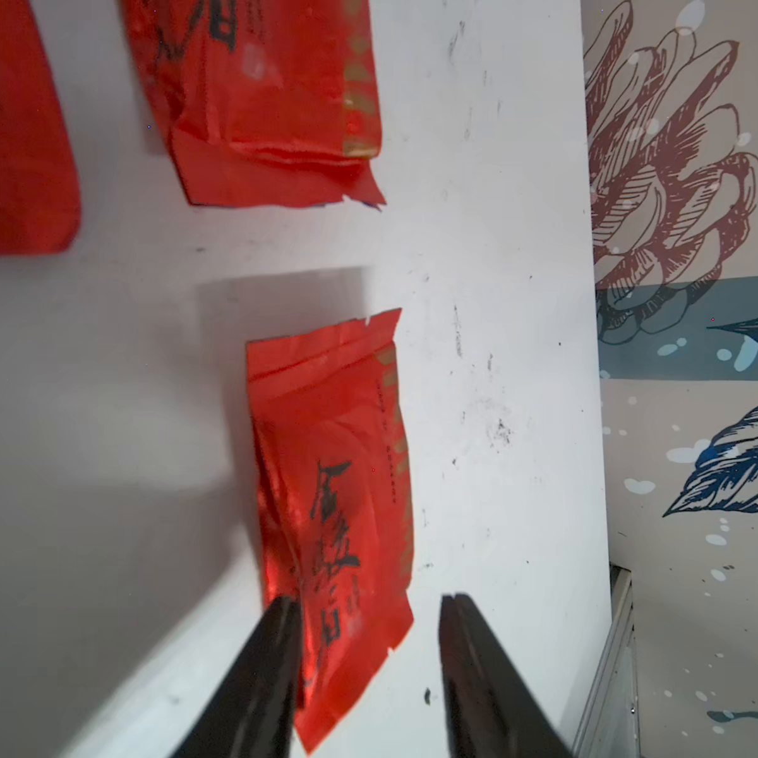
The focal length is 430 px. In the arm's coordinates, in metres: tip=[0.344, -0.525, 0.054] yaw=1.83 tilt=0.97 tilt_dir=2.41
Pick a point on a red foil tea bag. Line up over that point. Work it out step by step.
Red foil tea bag: at (336, 525)
Spot straight below the gripper: (320, 586)
Gap right in the image ≈ 0.006 m
Gap up in the image ≈ 0.013 m
Image right, in the arm's axes = (cos(yaw), sin(yaw)) = (cos(1.83), sin(1.83)) = (-0.256, 0.967)
Image up, in the arm's axes = (-sin(yaw), cos(yaw)) = (-0.967, -0.256)
Move = gap right × image right + gap up × image up = 0.006 × (-0.256, 0.967) + 0.013 × (-0.967, -0.256) = (-0.014, 0.002) m
New position = tip + move = (0.344, -0.525) + (-0.014, 0.002) = (0.330, -0.523) m
Distance to move = √((-0.014)² + 0.002²) = 0.014 m
Already lined up (within 0.02 m)? 0.014 < 0.02, so yes
